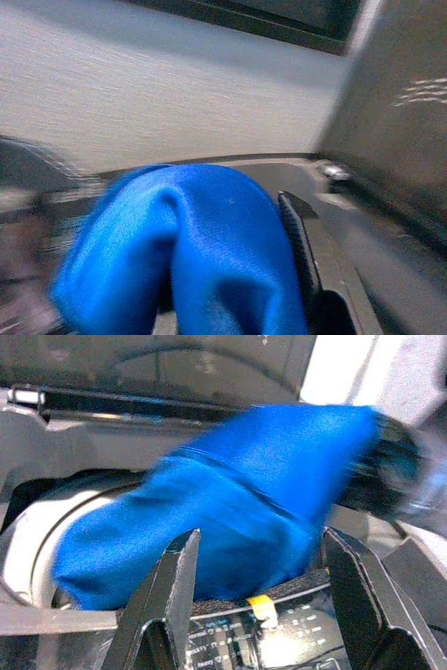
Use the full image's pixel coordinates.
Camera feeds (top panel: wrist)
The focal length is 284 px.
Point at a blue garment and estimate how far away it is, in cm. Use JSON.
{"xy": [210, 244], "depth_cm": 6.2}
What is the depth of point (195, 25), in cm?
43.5
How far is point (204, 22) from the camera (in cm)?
43.6
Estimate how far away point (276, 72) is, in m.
0.499
